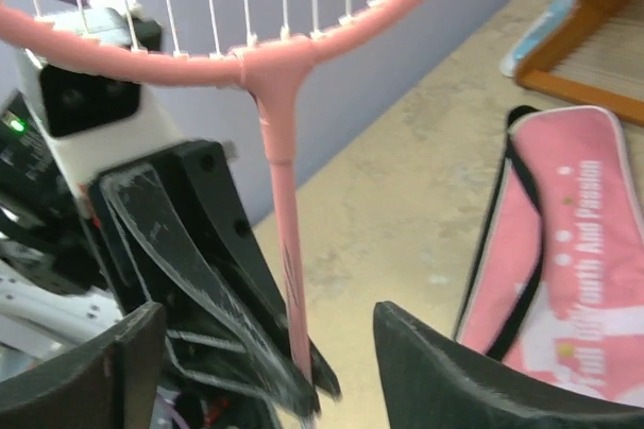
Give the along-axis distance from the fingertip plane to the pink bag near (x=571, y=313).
128 mm
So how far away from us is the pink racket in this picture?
117 mm
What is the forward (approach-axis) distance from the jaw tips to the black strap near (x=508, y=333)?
120 mm
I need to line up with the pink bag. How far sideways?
Right 255 mm
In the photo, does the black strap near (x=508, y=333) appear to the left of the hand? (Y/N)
N
